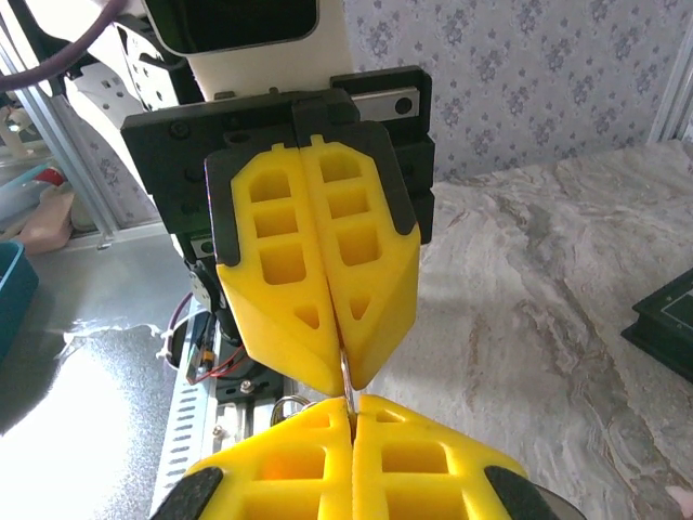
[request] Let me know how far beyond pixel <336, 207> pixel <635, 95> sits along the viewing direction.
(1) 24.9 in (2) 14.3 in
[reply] 1
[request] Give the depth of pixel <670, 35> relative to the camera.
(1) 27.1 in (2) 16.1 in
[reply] 1
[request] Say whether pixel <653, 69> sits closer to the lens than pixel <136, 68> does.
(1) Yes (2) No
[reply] 2
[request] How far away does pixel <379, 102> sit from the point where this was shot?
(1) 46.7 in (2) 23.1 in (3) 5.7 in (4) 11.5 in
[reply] 3
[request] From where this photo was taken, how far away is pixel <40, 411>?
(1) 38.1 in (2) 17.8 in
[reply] 2
